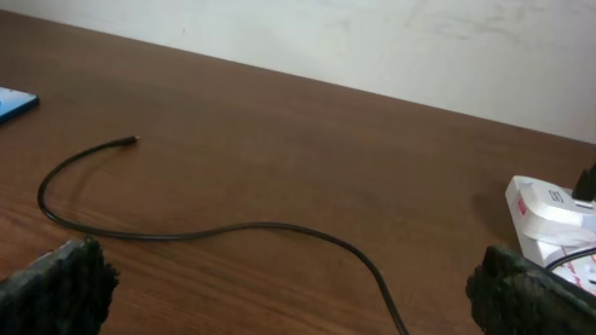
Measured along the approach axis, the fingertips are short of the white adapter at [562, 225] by 185 mm.
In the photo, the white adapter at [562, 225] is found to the right of the gripper.
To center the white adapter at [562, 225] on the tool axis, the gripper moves 220 mm right and 144 mm down.
